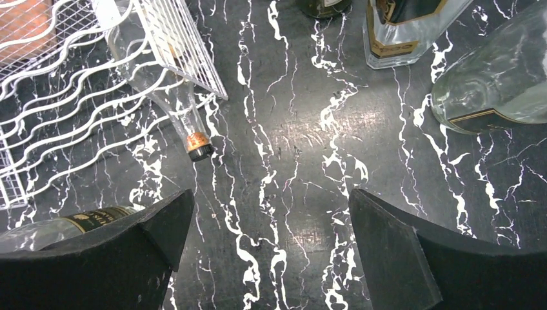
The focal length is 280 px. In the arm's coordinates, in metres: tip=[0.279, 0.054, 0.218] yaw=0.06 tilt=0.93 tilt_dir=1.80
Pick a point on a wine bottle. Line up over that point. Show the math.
Wine bottle: pixel (31, 237)
Where the gripper would land: (307, 179)
Offset right in the image ~ -0.245 m
Offset up in the image ~ -0.049 m
Image right, in the arm's axes = (cos(yaw), sin(yaw)) = (cos(0.06), sin(0.06)) = (0.998, 0.060)
Image up, in the arm's axes = (-sin(yaw), cos(yaw)) = (-0.060, 0.998)
Move = offset right * image right + offset up * image up = -0.245 * (0.998, 0.060) + (-0.049) * (-0.060, 0.998) = (-0.242, -0.064) m
New position = tip + move = (0.279, 0.054) + (-0.242, -0.064) = (0.037, -0.010) m
Length of the move = sqrt((-0.242)**2 + (-0.064)**2) = 0.250 m
Lined up before moving (within 0.02 m)? 0.250 >= 0.02, so no
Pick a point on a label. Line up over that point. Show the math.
Label: pixel (89, 219)
Where the gripper would land: (307, 179)
Offset right in the image ~ -0.233 m
Offset up in the image ~ -0.042 m
Image right, in the arm's axes = (cos(yaw), sin(yaw)) = (cos(0.06), sin(0.06)) = (0.998, 0.060)
Image up, in the arm's axes = (-sin(yaw), cos(yaw)) = (-0.060, 0.998)
Move = offset right * image right + offset up * image up = -0.233 * (0.998, 0.060) + (-0.042) * (-0.060, 0.998) = (-0.230, -0.056) m
New position = tip + move = (0.279, 0.054) + (-0.230, -0.056) = (0.049, -0.002) m
Length of the move = sqrt((-0.230)**2 + (-0.056)**2) = 0.237 m
Lined up before moving (within 0.02 m)? 0.237 >= 0.02, so no
